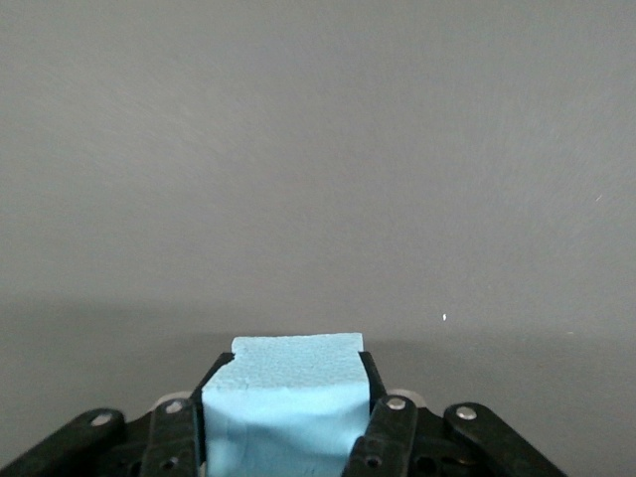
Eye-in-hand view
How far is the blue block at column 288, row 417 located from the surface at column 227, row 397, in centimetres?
The distance is about 2 centimetres.
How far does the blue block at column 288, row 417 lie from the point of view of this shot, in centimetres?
That's 12 centimetres.
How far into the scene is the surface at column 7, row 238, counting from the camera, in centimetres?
24 centimetres or so.
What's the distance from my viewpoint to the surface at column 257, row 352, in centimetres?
Around 15 centimetres.
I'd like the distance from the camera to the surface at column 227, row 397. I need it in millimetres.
Estimated at 117 millimetres.
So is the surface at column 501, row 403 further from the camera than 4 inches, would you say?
yes
